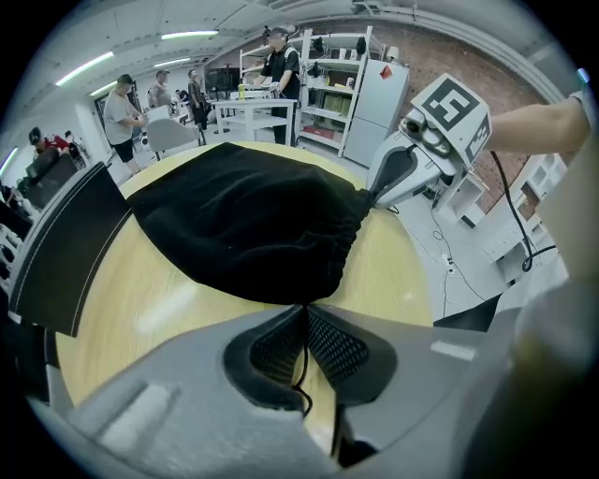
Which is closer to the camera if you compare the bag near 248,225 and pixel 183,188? Going with the bag near 248,225.
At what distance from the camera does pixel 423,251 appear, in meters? Estimated at 1.114 meters.
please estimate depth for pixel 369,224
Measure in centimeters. Approximately 17.7 centimeters.
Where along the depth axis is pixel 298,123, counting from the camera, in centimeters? Estimated at 210.4 centimeters.
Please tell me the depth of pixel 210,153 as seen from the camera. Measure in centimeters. Roughly 23.9 centimeters from the viewpoint.
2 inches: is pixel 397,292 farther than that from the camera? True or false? true
